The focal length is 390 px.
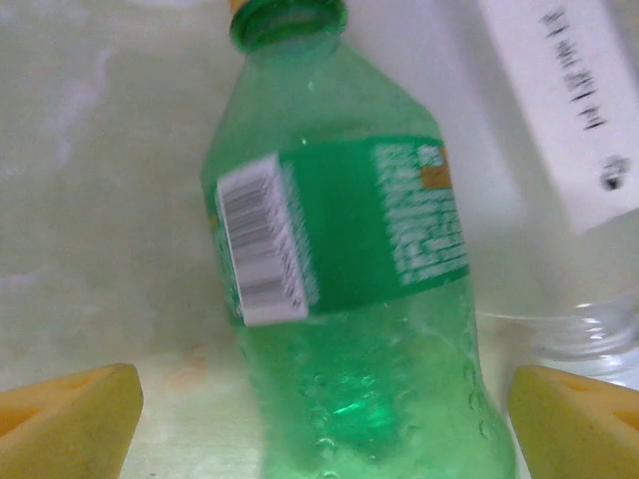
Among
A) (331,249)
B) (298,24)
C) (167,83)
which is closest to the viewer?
(331,249)

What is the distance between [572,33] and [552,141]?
2.7 cm

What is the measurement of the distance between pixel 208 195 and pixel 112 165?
53 millimetres

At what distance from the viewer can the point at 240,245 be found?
80 millimetres

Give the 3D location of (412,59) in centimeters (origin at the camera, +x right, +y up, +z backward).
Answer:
(2.4, 4.6, -9.9)

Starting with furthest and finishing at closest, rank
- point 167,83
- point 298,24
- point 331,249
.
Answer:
point 167,83 > point 298,24 > point 331,249

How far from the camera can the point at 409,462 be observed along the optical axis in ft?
0.25

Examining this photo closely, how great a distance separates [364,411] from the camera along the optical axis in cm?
7.6

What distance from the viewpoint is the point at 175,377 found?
12.0cm

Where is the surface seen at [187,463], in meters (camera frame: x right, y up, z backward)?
(-0.040, -0.068, -0.118)

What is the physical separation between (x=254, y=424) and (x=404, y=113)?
10.2 centimetres

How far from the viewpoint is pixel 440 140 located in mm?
86

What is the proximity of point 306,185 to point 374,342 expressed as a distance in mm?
32

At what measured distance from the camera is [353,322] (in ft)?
0.24

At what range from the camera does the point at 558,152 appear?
8.7cm

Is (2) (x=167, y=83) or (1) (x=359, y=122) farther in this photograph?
(2) (x=167, y=83)

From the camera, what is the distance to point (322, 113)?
0.265 feet

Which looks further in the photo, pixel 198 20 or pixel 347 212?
pixel 198 20

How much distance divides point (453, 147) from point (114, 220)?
0.332 ft

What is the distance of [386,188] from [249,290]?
34mm

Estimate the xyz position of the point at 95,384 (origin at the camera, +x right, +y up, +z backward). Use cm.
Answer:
(-4.5, -3.0, -7.9)

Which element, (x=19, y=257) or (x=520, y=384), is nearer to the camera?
(x=520, y=384)

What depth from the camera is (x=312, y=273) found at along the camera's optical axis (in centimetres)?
7.3
